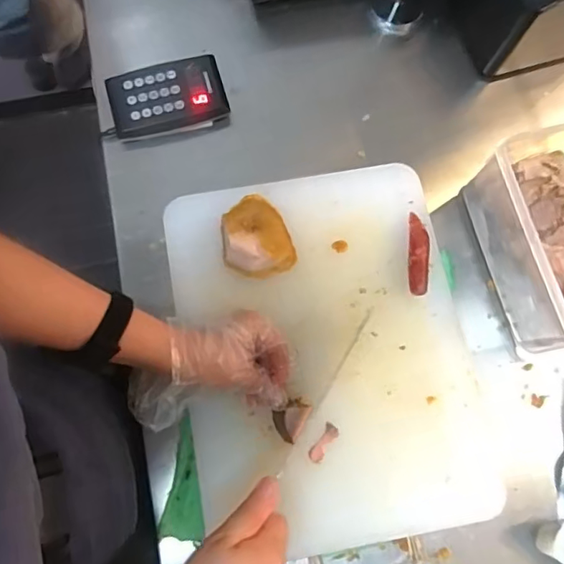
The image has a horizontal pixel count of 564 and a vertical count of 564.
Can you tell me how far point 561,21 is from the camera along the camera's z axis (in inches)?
21.31

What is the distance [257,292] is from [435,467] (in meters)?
0.23

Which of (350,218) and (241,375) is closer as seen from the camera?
(241,375)

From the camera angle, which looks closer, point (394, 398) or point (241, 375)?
point (241, 375)

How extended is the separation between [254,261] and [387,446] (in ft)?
0.70

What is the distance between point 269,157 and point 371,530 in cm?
39.3

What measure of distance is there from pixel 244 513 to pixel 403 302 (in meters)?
0.26

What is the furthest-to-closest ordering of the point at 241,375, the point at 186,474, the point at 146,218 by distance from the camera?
the point at 146,218 > the point at 186,474 > the point at 241,375

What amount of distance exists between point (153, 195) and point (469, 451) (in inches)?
16.35

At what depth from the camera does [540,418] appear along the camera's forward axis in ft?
1.81

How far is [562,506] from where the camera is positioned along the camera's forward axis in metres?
0.53

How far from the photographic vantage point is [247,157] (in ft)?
1.99

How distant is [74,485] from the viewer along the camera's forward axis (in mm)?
368

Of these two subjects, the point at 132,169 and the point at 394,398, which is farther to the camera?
the point at 132,169

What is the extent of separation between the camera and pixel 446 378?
0.53 metres

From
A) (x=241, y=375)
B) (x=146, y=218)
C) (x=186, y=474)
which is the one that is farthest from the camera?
(x=146, y=218)

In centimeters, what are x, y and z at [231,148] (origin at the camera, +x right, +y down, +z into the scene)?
(-6.0, -15.7, 60.8)

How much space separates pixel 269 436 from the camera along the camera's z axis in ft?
1.68

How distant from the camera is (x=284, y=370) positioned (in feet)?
1.60

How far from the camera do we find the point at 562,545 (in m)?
0.51

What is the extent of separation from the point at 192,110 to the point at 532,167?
14.32 inches

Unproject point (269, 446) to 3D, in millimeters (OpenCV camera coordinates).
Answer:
(-13, 153, 512)

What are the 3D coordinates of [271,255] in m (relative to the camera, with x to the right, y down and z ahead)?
(-0.011, -0.027, 0.516)
